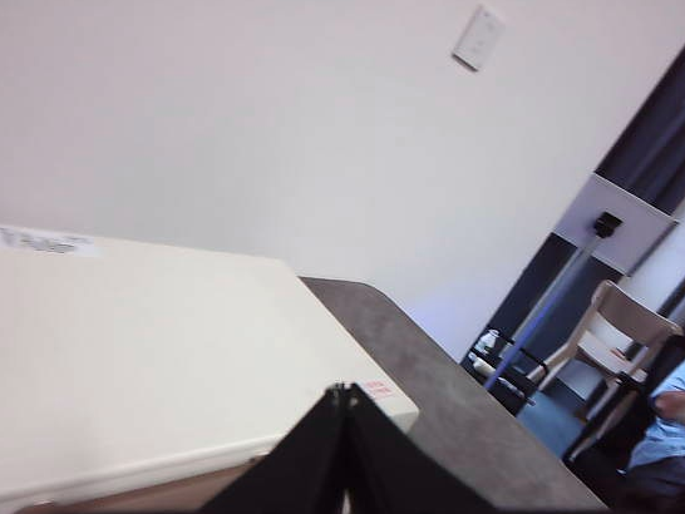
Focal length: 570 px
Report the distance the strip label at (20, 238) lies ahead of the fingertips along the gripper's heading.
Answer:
0.232 m
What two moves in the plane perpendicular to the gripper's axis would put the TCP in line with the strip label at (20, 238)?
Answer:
0.198 m left, 0.023 m down
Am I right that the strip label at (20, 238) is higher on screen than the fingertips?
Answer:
yes
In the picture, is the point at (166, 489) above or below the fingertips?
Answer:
below
